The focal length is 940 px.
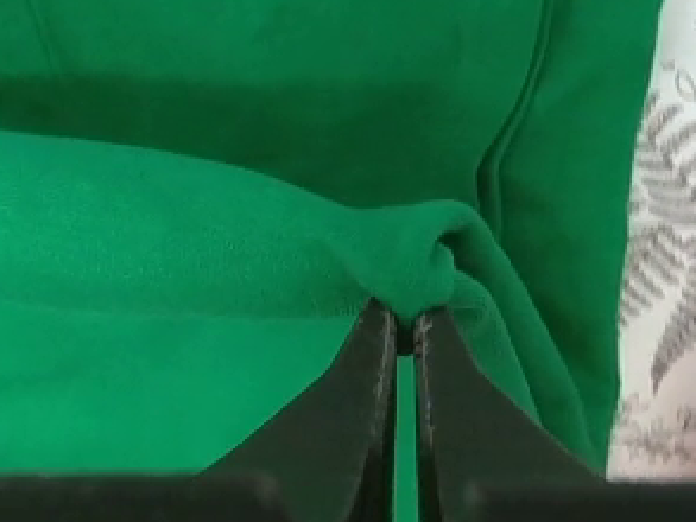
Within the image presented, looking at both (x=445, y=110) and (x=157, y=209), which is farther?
(x=445, y=110)

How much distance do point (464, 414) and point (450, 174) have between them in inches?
6.73

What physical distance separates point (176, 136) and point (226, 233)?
142 mm

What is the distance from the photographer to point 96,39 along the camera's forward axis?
0.28 metres

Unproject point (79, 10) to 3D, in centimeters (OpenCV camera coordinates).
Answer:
(-8.0, -7.5, 28.0)

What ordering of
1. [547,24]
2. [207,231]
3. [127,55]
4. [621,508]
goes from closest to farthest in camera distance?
[621,508] → [207,231] → [547,24] → [127,55]

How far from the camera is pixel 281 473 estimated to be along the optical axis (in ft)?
0.26

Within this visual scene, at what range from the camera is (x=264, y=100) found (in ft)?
0.90

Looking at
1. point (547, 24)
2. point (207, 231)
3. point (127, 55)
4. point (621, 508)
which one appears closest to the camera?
point (621, 508)

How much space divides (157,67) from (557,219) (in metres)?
0.13

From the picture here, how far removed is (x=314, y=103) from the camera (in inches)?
10.61

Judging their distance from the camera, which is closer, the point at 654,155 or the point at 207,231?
the point at 207,231

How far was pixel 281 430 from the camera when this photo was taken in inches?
3.62

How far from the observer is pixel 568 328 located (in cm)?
26.4

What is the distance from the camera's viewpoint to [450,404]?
0.10 m

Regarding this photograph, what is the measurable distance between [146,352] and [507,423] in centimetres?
21.8

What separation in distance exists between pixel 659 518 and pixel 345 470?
0.05 m

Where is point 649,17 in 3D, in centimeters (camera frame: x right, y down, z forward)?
(7.6, -6.1, 22.7)

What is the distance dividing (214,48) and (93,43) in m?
0.04

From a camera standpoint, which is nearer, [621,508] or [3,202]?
[621,508]

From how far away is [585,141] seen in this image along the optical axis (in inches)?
9.65

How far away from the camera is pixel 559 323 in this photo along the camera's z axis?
0.866 ft

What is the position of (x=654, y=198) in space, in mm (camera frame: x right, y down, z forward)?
(84, -17, 250)
